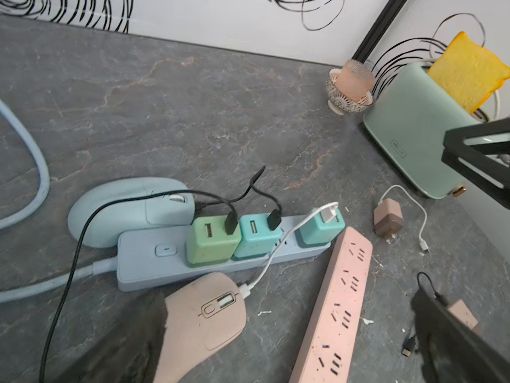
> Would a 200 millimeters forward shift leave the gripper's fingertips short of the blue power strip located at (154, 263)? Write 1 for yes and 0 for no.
0
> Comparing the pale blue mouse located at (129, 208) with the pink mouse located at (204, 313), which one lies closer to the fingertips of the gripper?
The pink mouse.
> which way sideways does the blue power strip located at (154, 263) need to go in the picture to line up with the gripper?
Right.
